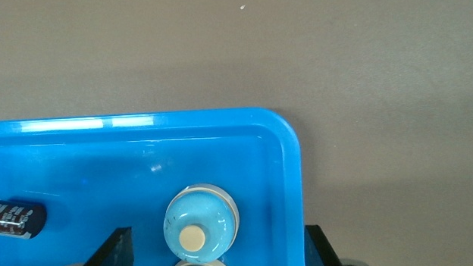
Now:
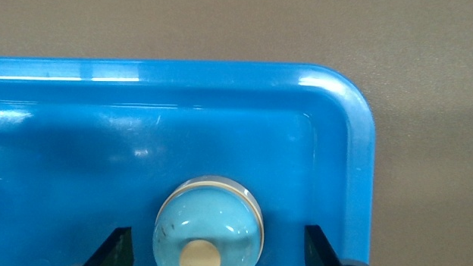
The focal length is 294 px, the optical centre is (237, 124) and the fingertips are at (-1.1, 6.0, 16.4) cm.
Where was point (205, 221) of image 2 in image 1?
[194, 213]
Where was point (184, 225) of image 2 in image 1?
[182, 217]
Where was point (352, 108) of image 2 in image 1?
[283, 134]
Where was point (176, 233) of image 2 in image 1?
[177, 222]
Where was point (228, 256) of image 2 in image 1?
[211, 234]
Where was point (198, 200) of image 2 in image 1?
[190, 200]
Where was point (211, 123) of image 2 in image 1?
[198, 147]
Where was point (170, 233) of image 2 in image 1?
[173, 222]
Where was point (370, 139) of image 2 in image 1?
[297, 153]
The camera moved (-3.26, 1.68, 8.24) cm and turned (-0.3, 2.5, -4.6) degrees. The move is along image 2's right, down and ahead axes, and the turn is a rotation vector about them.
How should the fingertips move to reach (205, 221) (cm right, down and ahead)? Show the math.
In image 1: (194, 213)
Lens distortion: small
Without the rotation = (194, 213) rotated by (0.3, -2.5, 4.6) degrees = (174, 208)
Shift in x = 174 - 205 = -31 px
Pixels from centre = 174 - 237 = -63 px
Depth = (focal length · move right - pixels from centre · move ahead) / shift = (294 · (-3.26) - (-63) · 8.24) / (-31) = (-958.44 - (-519.12)) / (-31) = -439.32 / (-31) = 14.2 cm
Right of the camera = (x - centre x) · depth / focal length = (205 - 237) · 14.2 / 294 = -1.5 cm
Down from the camera = (y - centre y) · depth / focal length = (221 - 124) · 14.2 / 294 = 4.7 cm
Offset = (right, down, depth) - fingertips = (-1.5, 4.7, 14.2) - (-1.1, 6.0, 16.4) = (-0.4, -1.3, -2.2) cm
Between the fingers? maybe
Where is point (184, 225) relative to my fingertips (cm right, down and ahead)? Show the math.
In image 1: (182, 217)
Lens distortion: small
Without the rotation = (182, 217) rotated by (0.3, -2.5, 4.6) degrees = (161, 211)
Shift in x = 161 - 184 = -23 px
Pixels from centre = 161 - 237 = -76 px
Depth = (focal length · move right - pixels from centre · move ahead) / shift = (294 · (-3.26) - (-76) · 8.24) / (-23) = (-958.44 - (-626.24)) / (-23) = -332.2 / (-23) = 14.4 cm
Right of the camera = (x - centre x) · depth / focal length = (184 - 237) · 14.4 / 294 = -2.6 cm
Down from the camera = (y - centre y) · depth / focal length = (225 - 124) · 14.4 / 294 = 4.9 cm
Offset = (right, down, depth) - fingertips = (-2.6, 4.9, 14.4) - (-1.1, 6.0, 16.4) = (-1.5, -1.1, -2.0) cm
Between the fingers? maybe
